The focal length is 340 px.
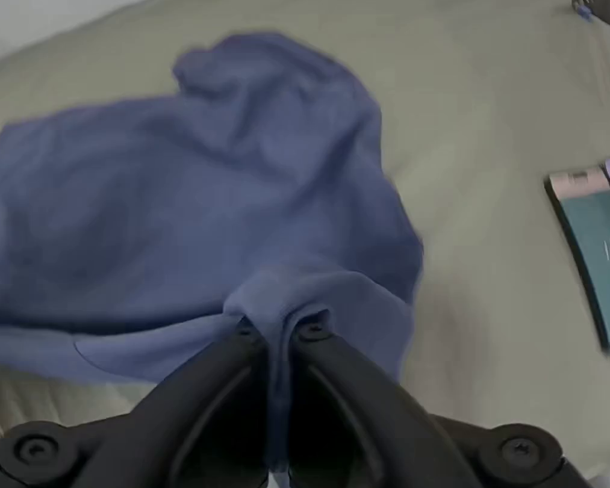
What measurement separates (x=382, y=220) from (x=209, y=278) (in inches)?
5.36

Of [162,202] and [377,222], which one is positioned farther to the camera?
[162,202]

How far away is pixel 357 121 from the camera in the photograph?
1.003ft

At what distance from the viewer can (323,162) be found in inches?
11.28

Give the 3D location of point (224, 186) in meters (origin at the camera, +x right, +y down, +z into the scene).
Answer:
(-0.072, -0.050, 0.298)

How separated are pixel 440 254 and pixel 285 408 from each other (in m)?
0.197

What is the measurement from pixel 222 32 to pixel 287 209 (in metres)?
0.432

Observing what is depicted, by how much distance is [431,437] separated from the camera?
2.28 inches

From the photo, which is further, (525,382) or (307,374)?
(525,382)

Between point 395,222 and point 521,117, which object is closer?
point 395,222

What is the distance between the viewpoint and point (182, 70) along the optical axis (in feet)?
1.165

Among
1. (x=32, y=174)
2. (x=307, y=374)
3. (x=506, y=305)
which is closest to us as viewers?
(x=307, y=374)

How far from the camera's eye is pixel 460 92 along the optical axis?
33.4 centimetres

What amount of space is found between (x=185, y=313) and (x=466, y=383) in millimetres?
203

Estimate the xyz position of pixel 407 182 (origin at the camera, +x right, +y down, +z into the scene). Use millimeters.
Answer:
(92, -52, 292)

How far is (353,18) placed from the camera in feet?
1.511

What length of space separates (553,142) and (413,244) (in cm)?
20.7

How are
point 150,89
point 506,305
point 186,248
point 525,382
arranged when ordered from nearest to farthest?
1. point 525,382
2. point 506,305
3. point 186,248
4. point 150,89

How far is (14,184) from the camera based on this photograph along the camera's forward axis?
1.139ft

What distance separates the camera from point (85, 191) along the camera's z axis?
32.3 cm

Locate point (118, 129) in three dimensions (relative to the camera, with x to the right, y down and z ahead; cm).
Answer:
(-22.7, -13.1, 35.8)

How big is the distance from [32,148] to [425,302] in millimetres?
535

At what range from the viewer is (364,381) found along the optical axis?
7.7 cm
